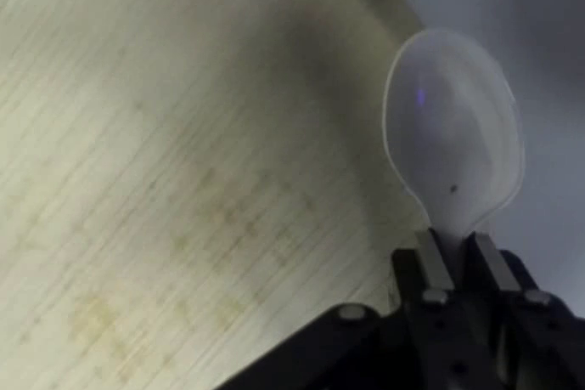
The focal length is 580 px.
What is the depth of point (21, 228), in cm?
19.5
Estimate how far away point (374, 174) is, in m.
0.21
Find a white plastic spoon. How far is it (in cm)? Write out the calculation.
Location: (452, 121)
Opposite edges: (393, 168), (510, 89)
Size in the image = √((510 - 393)² + (168 - 89)²) = 141 px
True size ≈ 4.1 cm
Distance from the camera = focal length × true size / size in the image = 580 × 4.1 / 141 = 16.9 cm
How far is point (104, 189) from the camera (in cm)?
19.9
